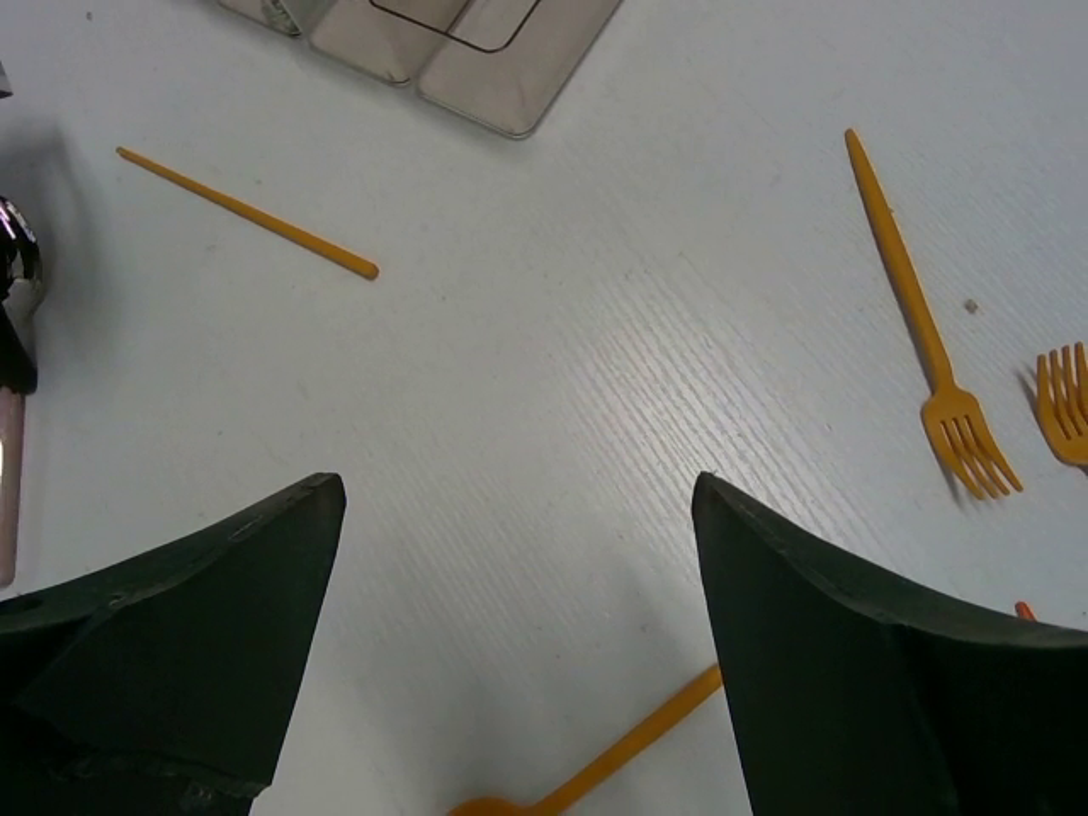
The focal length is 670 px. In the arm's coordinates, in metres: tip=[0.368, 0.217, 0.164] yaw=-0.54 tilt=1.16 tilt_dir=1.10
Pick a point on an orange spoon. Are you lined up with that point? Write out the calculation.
Orange spoon: pixel (689, 697)
Where the gripper would land if it went straight down: (581, 546)
Error right in the image ≈ 0.044 m
Error up in the image ≈ -0.061 m
Image right, in the arm's axes = (cos(yaw), sin(yaw)) = (cos(-0.54), sin(-0.54)) = (0.858, -0.514)
Image up, in the arm's axes = (-sin(yaw), cos(yaw)) = (0.514, 0.858)
Move = error right × image right + error up × image up = 0.044 × (0.858, -0.514) + (-0.061) × (0.514, 0.858) = (0.006, -0.075) m
Goal = tip + move = (0.368, 0.217) + (0.006, -0.075) = (0.374, 0.142) m
Length of the move = √(0.006² + (-0.075)²) = 0.075 m
Lined up (within 0.02 m)? 0.075 ≥ 0.02, so no
